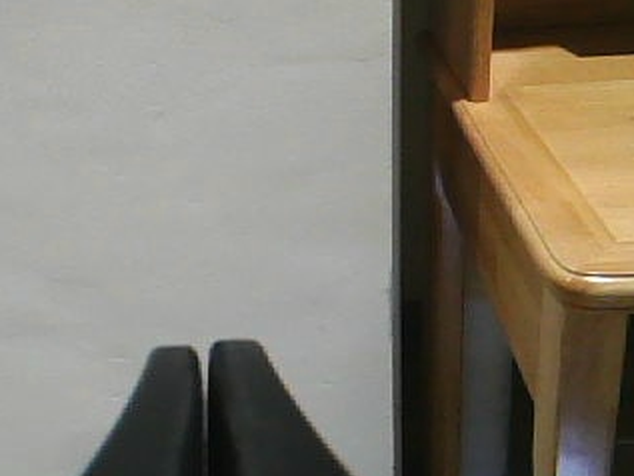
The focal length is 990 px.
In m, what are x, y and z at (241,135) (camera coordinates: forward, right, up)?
(0.840, -0.064, 0.087)

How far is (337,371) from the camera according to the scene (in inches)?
37.54

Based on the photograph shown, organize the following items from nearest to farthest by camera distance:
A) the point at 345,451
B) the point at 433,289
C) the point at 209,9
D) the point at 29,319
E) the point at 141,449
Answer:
1. the point at 141,449
2. the point at 209,9
3. the point at 29,319
4. the point at 345,451
5. the point at 433,289

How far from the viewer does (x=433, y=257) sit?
109.4cm

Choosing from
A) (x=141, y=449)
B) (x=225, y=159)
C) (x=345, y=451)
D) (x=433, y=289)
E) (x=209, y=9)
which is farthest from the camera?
(x=433, y=289)

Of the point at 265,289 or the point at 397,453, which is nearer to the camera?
the point at 265,289

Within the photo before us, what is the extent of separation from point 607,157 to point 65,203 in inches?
17.47

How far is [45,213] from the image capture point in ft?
2.833

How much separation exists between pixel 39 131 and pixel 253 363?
2.493ft

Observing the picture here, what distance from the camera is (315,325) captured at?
36.59 inches

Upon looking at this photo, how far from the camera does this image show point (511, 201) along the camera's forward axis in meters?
0.685

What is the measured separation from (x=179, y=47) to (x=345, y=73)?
138 mm

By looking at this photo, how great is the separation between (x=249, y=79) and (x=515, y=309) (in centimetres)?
28.3

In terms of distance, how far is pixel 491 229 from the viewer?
0.751m

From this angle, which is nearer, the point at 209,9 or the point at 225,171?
the point at 209,9

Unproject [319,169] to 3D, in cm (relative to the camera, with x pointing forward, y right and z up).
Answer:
(85.8, 0.2, 5.9)

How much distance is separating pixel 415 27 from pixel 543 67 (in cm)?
12.9

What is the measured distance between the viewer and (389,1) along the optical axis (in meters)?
0.794

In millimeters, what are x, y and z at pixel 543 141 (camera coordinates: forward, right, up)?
(763, 166, 73)

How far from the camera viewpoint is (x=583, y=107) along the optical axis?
2.703ft

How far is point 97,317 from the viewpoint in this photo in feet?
3.001

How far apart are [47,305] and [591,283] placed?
20.27 inches

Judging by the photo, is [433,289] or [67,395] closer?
[67,395]
